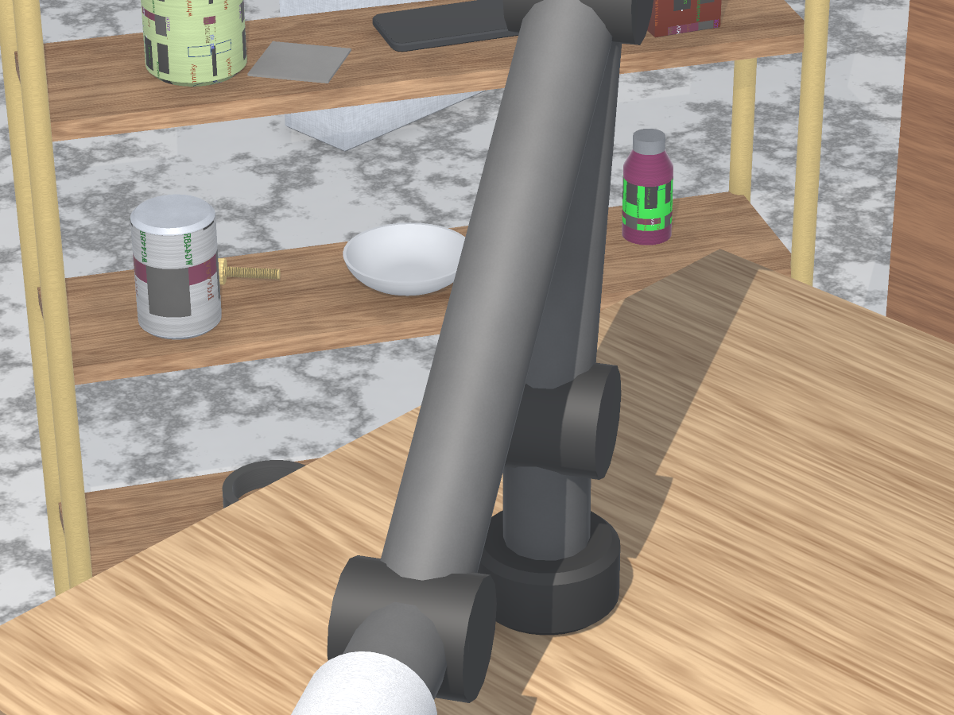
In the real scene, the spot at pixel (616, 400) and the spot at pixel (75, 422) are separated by 3.9 ft, point to point.
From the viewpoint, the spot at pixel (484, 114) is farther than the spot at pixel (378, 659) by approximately 9.6 ft.
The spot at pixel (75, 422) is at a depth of 7.9 ft.
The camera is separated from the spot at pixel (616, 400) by 4.2 ft.
